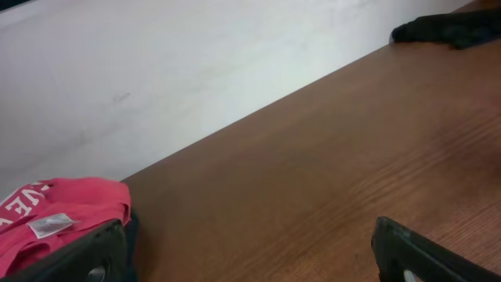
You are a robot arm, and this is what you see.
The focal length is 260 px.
Query: does the white care label at (45, 226) fall within 20cm of gripper tips
Return JSON.
Result: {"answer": false}
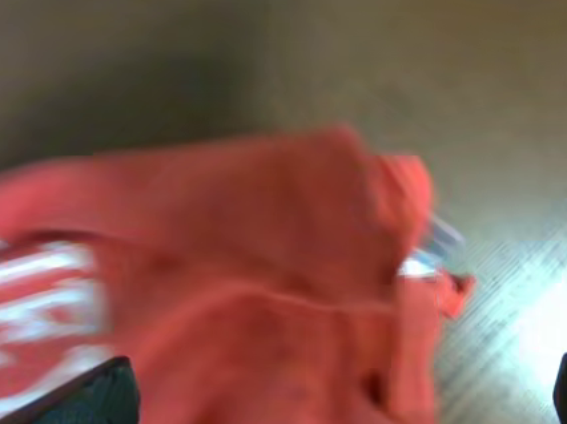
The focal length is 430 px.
Query: does the cloth at (198, 258) fall within 20cm of gripper tips
Return JSON.
Result: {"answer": true}
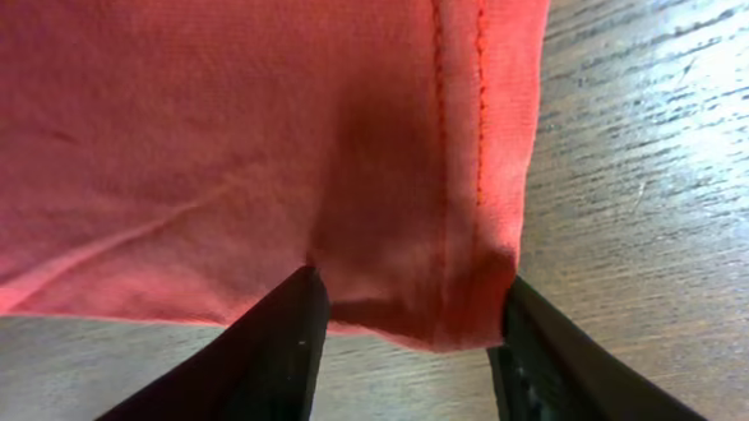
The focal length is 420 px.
Query: does the cloth at (268, 112) fall within 11cm of gripper tips
Return JSON.
Result: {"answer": true}
